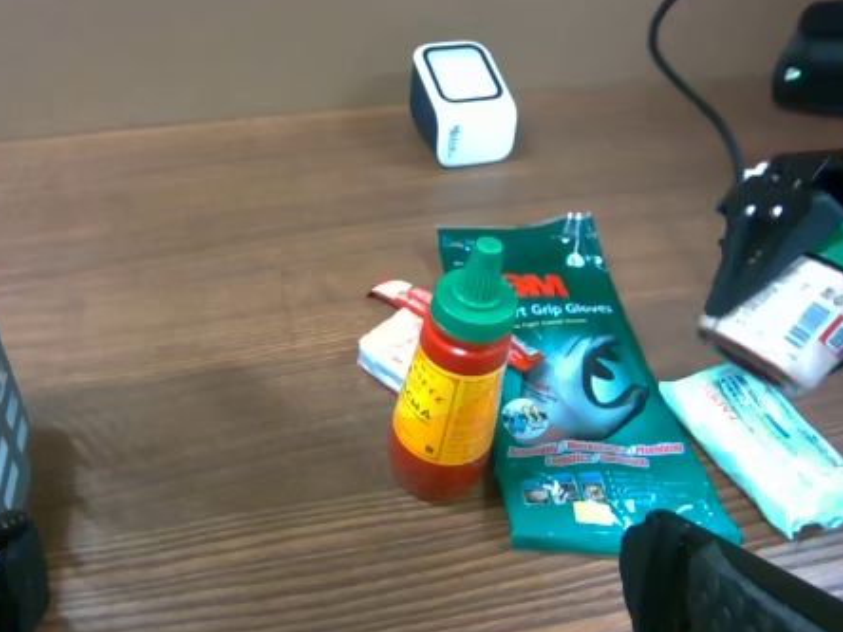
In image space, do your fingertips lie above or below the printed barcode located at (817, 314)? In the picture, the fingertips are below the printed barcode located at (817, 314).
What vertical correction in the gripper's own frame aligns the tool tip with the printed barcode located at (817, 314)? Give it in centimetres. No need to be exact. The up/down offset of the printed barcode located at (817, 314) from the tool axis, in the tool frame, is 6 cm down.
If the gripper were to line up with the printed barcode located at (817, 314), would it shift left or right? Right, judging by the image.
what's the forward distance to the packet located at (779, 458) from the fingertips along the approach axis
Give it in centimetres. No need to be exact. Approximately 23 cm.
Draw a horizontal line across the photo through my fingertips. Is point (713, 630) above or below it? Point (713, 630) appears below the fingertips in the photo.
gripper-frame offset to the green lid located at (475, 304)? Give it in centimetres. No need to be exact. In gripper coordinates, the offset from the fingertips to the green lid located at (475, 304) is 6 cm right, 5 cm down and 19 cm forward.
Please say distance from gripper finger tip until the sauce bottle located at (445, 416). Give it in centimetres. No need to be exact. The fingertips are 24 cm from the sauce bottle located at (445, 416).
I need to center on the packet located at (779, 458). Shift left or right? I'd say right.
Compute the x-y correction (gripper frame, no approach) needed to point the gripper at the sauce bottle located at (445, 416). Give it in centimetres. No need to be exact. The alignment correction needed for the sauce bottle located at (445, 416) in the gripper frame is 5 cm right and 11 cm down.
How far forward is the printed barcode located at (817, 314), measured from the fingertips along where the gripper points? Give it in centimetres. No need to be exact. Roughly 22 cm.
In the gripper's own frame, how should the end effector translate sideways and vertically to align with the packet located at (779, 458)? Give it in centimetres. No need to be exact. To line the gripper up with the packet located at (779, 458) in its own frame, it should move 27 cm right and 17 cm down.
